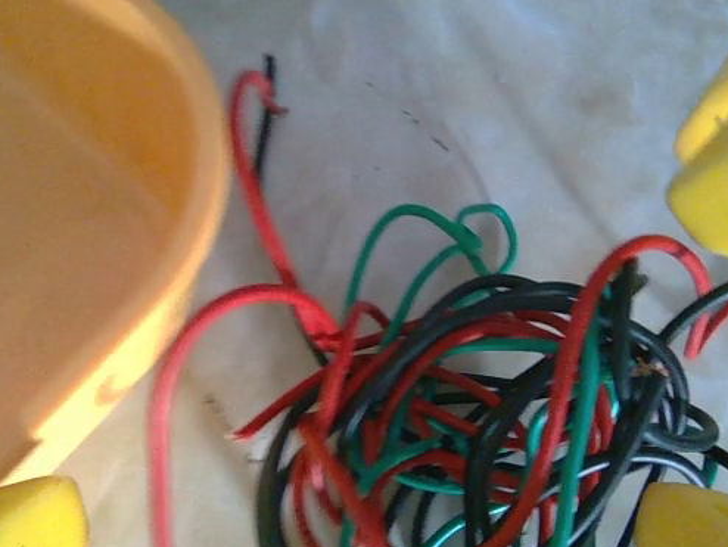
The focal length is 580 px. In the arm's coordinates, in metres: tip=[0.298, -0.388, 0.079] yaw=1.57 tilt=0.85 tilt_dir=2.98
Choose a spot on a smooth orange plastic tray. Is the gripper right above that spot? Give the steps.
Smooth orange plastic tray: pixel (62, 162)
Spot straight below the gripper: (318, 519)
Offset right in the picture ≈ -0.079 m
Offset up in the picture ≈ 0.098 m
Picture right, in the arm's axes = (cos(yaw), sin(yaw)) = (cos(1.57), sin(1.57)) = (0.001, 1.000)
Picture up, in the arm's axes = (-sin(yaw), cos(yaw)) = (-1.000, 0.001)
Move = offset right * picture right + offset up * picture up = -0.079 * (0.001, 1.000) + 0.098 * (-1.000, 0.001) = (-0.098, -0.079) m
Goal = tip + move = (0.298, -0.388) + (-0.098, -0.079) = (0.200, -0.467) m
Distance to move = sqrt((-0.098)^2 + (-0.079)^2) = 0.126 m
Lined up (within 0.02 m)? 0.126 >= 0.02, so no
